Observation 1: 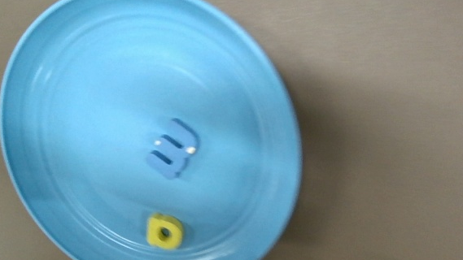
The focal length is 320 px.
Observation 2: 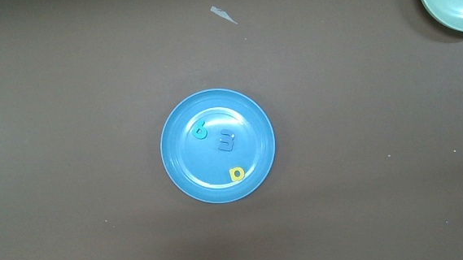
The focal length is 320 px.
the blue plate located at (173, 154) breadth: 196 millimetres
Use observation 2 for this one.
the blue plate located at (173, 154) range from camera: 556 millimetres
